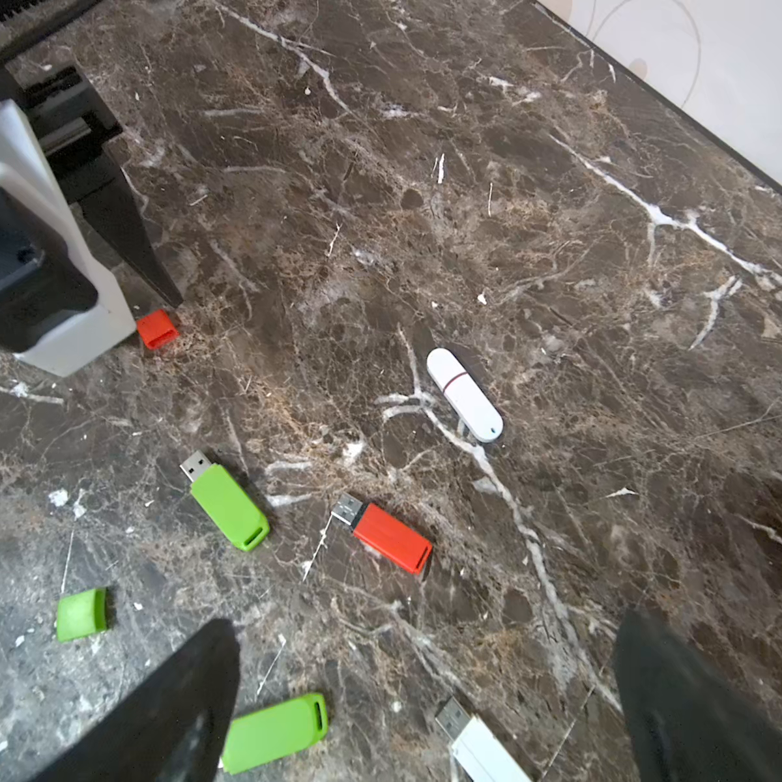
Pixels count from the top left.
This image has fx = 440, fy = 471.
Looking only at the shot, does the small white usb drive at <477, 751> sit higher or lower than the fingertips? lower
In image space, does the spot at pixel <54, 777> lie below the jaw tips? yes
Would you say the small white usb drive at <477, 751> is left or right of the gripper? right
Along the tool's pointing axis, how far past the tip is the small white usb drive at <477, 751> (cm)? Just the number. 4.4
